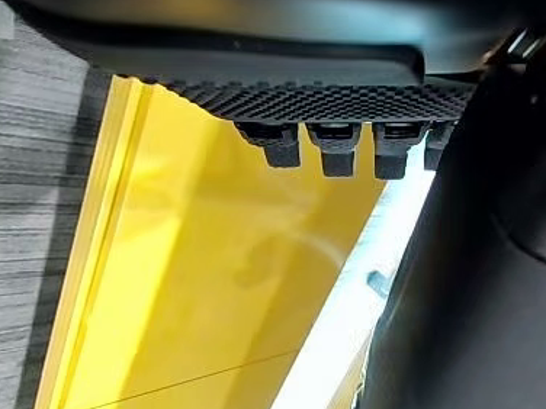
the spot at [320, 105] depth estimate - 9.0 cm
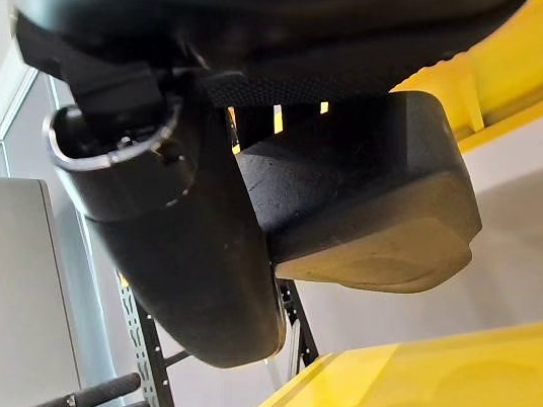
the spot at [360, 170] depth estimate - 8.6 cm
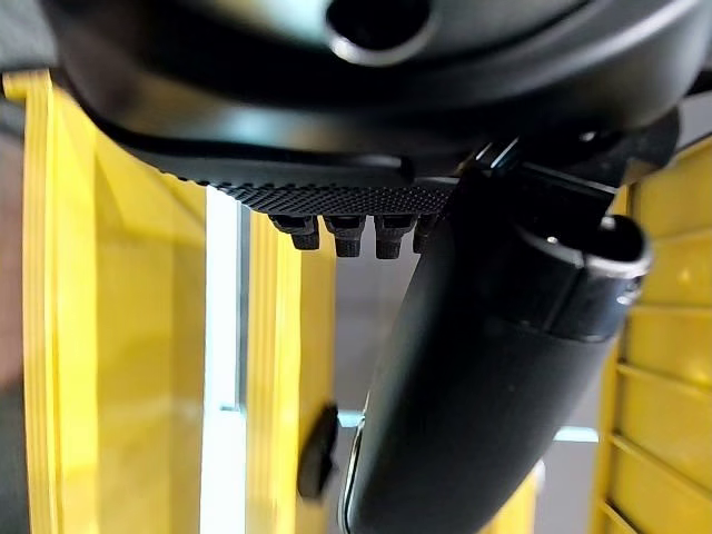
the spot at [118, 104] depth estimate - 5.5 cm
